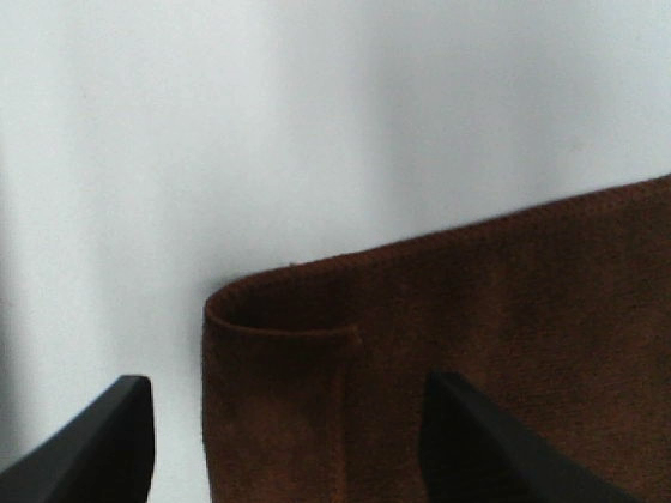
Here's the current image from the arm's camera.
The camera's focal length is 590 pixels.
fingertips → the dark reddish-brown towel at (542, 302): 0.079 m
